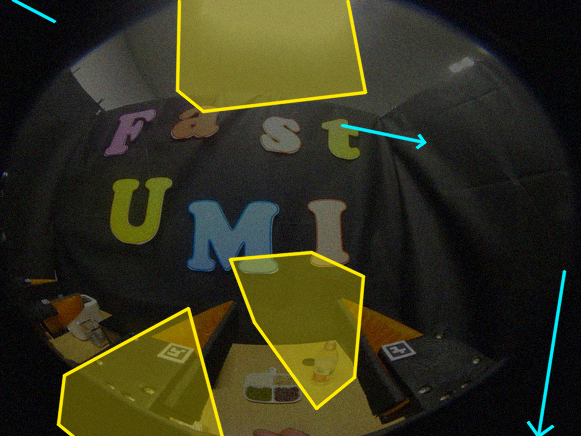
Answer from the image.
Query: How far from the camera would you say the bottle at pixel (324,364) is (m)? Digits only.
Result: 0.334
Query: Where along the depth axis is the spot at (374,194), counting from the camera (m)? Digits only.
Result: 0.778
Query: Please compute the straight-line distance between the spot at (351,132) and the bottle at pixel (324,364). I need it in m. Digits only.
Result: 1.043
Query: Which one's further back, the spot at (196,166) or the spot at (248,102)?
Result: spot at (248,102)
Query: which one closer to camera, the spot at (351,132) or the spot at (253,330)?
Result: spot at (253,330)
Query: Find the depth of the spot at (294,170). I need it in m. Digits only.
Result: 0.730
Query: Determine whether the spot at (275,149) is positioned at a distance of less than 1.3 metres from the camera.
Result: yes
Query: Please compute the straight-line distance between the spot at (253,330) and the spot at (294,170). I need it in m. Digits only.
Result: 0.711
